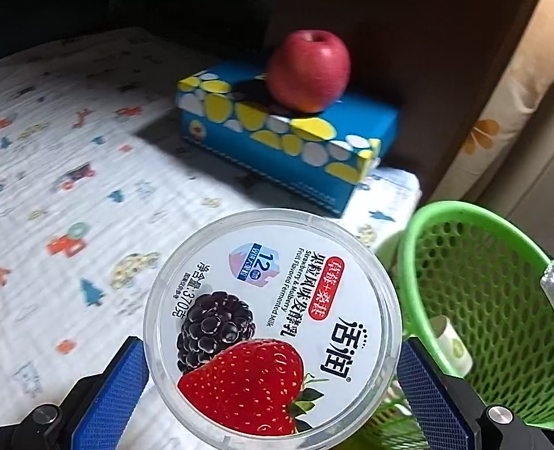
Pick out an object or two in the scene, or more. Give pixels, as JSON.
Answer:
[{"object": "green mesh basket", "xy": [501, 288]}, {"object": "clear round yogurt cup", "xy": [271, 329]}]

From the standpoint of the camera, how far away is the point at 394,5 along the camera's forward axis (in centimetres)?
34.6

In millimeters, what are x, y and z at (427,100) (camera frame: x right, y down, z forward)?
(186, -157, 392)

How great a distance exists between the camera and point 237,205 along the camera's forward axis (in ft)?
1.180

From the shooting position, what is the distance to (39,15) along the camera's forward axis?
49.8 cm

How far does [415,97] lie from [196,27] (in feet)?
1.673

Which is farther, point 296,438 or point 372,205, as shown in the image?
point 372,205

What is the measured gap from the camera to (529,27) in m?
0.456

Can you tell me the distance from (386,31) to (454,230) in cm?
25.2

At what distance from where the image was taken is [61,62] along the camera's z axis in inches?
20.47

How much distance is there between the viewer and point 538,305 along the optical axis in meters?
0.345

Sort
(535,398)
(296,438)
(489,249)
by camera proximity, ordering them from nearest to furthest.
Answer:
(296,438), (535,398), (489,249)

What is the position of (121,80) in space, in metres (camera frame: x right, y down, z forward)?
(-0.253, -0.242, 0.509)

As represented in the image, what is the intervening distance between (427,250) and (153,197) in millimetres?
309

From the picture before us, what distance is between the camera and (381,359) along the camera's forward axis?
4.10 inches

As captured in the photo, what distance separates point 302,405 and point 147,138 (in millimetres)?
391

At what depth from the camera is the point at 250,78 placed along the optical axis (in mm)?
386

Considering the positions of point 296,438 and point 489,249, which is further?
point 489,249
